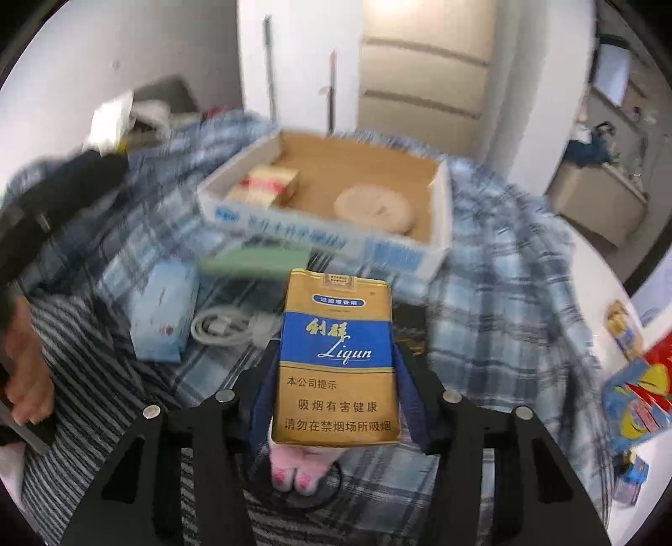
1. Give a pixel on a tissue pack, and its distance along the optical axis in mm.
[161, 310], 158 mm
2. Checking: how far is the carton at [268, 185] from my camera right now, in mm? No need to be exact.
258 mm.
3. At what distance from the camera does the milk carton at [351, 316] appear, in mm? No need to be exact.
This image doesn't seem to have a milk carton in it.
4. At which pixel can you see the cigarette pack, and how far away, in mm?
[336, 361], 106 mm
